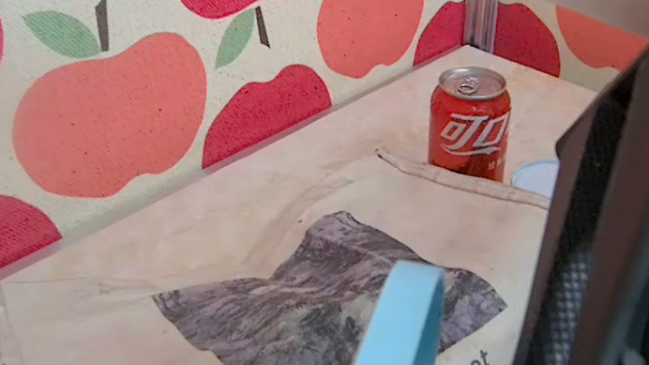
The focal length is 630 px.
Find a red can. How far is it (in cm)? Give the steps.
Position in the image: (473, 105)
Endpoints: (464, 173), (474, 68)
Size in the image = √((474 − 464)² + (173 − 68)²) = 105 px
True size ≈ 8.1 cm
Distance from the camera = focal length × true size / size in the image = 630 × 8.1 / 105 = 48.6 cm
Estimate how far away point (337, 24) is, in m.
0.74
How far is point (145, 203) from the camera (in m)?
0.63
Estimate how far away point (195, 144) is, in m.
0.65
